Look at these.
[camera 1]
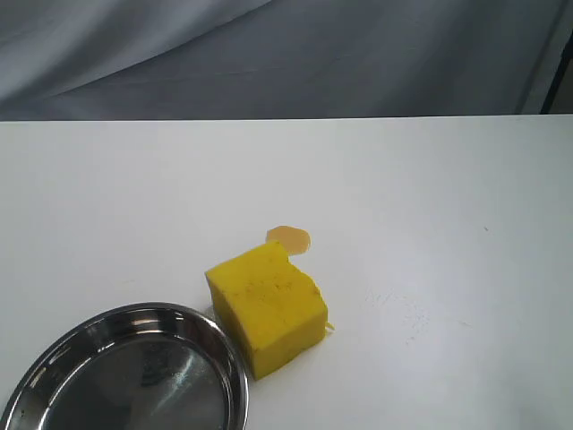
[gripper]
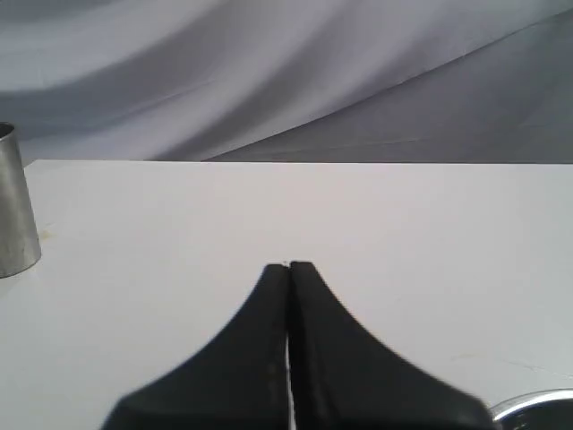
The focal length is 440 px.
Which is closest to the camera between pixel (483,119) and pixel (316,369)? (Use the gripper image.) pixel (316,369)
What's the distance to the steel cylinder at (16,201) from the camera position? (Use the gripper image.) 45.3 centimeters
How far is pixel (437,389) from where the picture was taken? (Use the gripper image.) 6.0 centimeters
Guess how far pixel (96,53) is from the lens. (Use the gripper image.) 110.3 centimeters
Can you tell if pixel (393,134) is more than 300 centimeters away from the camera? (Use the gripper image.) nope
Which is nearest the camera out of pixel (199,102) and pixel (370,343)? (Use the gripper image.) pixel (370,343)
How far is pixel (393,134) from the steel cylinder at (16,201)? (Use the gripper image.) 92.2 centimeters
